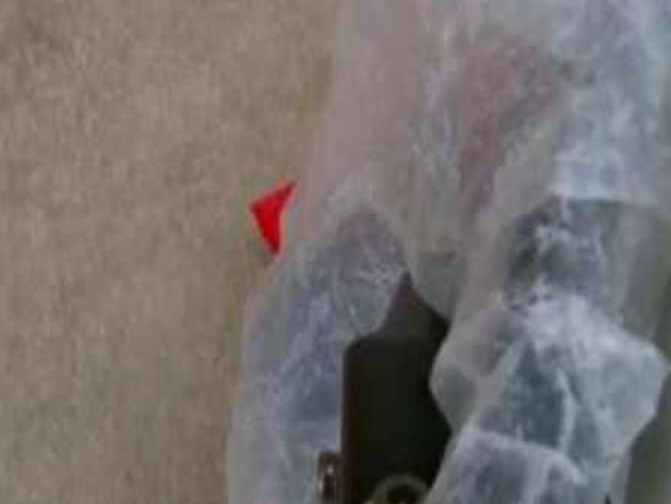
- What distance is the spot at pixel (62, 117) from the camera at? In mm, please. Just the number.
= 393
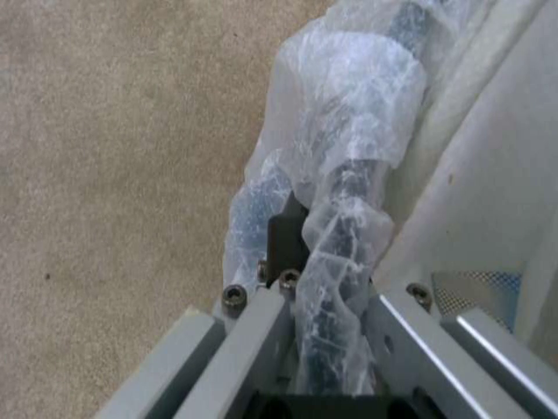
- What distance is the spot at pixel (92, 71) from the camera at? In mm, please. Just the number.
= 390
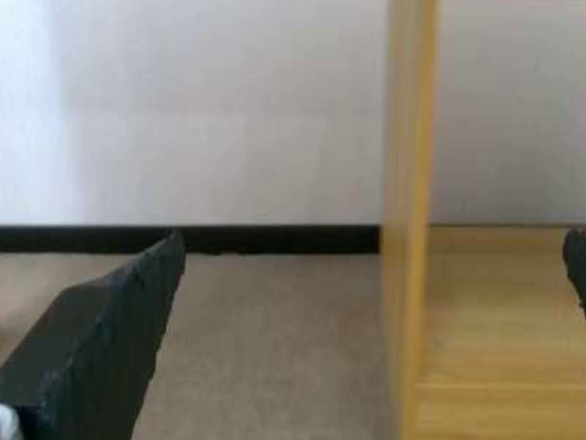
- What distance is the spot at pixel (131, 161) from the camera at? In mm, please. Just the number.
= 975
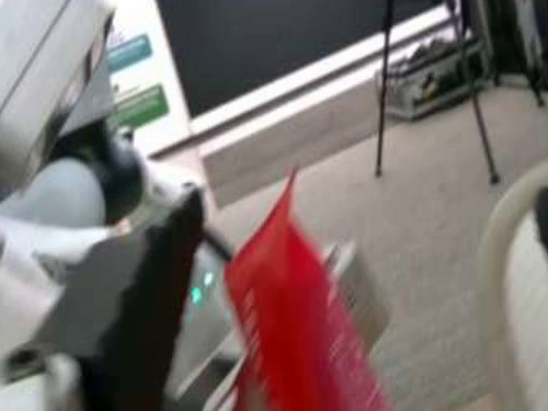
- What distance is the spot at pixel (426, 319) from the camera at? In mm, please. Just the number.
= 1004
